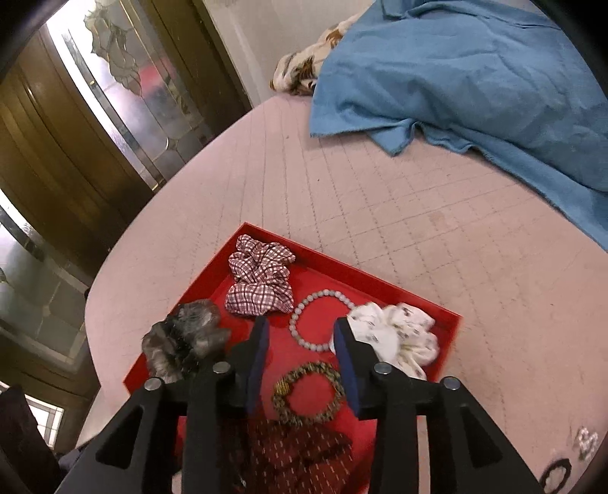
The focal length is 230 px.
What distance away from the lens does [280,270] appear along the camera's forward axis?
0.691ft

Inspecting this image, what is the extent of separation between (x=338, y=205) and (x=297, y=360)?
190 mm

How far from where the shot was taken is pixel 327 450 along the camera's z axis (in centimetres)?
12.3

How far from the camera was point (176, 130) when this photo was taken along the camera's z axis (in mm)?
707

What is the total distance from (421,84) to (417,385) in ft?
1.352

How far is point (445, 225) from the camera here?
229 mm

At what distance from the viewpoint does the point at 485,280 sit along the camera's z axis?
0.600 ft

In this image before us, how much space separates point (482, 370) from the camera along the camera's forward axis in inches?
5.59

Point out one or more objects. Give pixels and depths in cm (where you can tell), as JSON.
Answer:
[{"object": "white scrunchie", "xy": [399, 338]}, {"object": "red tray", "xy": [414, 300], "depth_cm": 16.8}]

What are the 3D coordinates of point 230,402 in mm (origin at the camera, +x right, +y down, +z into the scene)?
(-23, 46, 63)

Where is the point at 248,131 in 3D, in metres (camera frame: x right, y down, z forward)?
(-0.122, -0.309, 0.483)

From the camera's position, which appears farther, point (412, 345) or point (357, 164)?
point (357, 164)

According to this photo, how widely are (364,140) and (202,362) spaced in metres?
0.390

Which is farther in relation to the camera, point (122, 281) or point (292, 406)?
point (122, 281)

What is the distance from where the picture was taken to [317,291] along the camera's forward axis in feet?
0.730

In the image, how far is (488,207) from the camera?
0.734ft

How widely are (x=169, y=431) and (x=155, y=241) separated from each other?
38.1cm

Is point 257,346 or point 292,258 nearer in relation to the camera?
point 257,346
